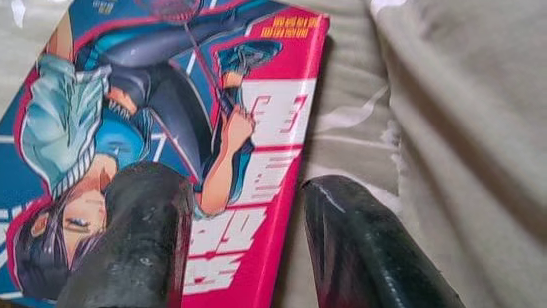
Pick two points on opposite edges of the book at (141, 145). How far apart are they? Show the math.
Real size ≈ 14.8 cm
Opposite edges: (9, 106), (294, 191)
Size in the image = √((294 − 9)² + (191 − 106)²) = 297 px
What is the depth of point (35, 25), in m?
0.252
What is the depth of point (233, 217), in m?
0.196
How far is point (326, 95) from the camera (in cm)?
24.1
